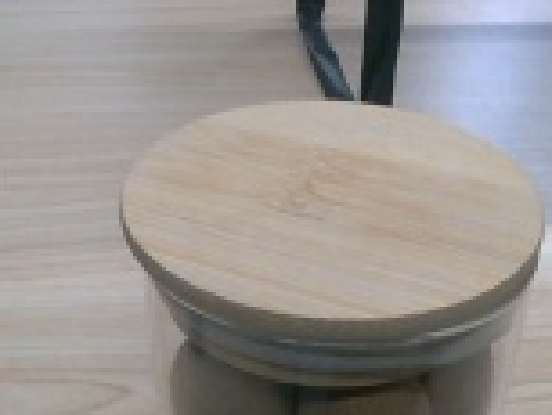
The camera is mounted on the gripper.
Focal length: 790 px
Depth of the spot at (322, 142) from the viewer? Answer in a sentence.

In this image, the depth of the spot at (322, 142) is roughly 0.145 m.

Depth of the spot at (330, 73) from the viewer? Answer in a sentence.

In this image, the depth of the spot at (330, 73) is roughly 0.397 m.

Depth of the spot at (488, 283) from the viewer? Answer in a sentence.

In this image, the depth of the spot at (488, 283) is roughly 0.110 m.

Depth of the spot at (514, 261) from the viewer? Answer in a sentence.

In this image, the depth of the spot at (514, 261) is roughly 0.115 m.

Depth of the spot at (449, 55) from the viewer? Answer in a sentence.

In this image, the depth of the spot at (449, 55) is roughly 0.435 m.

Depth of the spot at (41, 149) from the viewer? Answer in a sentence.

In this image, the depth of the spot at (41, 149) is roughly 0.333 m.

